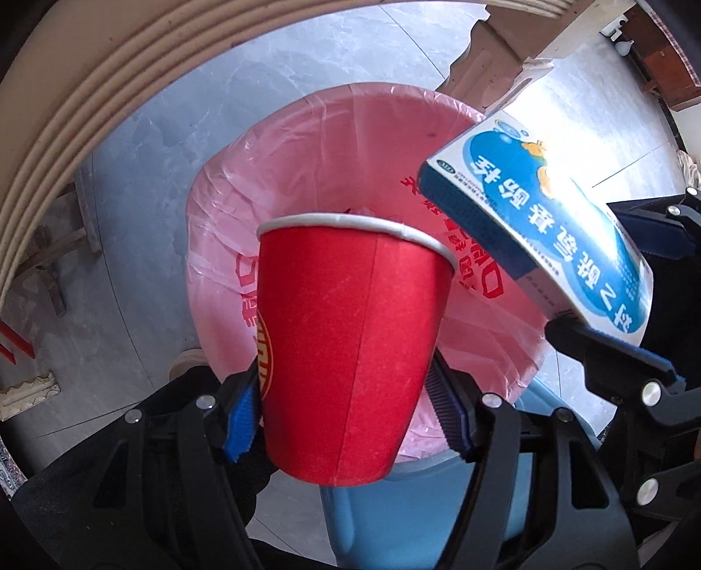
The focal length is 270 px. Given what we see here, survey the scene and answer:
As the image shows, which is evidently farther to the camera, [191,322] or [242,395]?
[191,322]

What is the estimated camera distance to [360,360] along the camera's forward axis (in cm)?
7.5

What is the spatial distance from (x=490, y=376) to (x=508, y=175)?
0.175 m

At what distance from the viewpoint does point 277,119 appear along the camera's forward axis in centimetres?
13.5

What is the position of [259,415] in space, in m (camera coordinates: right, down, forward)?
(-0.035, 0.051, 0.090)

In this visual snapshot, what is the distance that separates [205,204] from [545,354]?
255 millimetres

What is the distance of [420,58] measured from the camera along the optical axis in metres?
0.409

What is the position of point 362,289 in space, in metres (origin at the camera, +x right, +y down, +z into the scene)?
(0.003, 0.002, 0.075)

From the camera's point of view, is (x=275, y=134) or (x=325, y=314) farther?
(x=275, y=134)

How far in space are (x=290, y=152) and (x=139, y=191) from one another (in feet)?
1.478

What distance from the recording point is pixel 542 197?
76 millimetres

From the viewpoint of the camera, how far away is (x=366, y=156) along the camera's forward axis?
0.202 metres

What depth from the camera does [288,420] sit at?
7.9 centimetres

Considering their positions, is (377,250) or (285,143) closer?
(377,250)

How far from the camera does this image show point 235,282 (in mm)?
167

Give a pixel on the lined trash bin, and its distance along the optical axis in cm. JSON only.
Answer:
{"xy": [306, 131], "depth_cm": 14.4}

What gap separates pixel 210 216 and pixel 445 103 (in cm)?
16.3

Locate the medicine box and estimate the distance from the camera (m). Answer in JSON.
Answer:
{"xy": [539, 227], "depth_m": 0.073}

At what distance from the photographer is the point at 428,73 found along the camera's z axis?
1.355ft
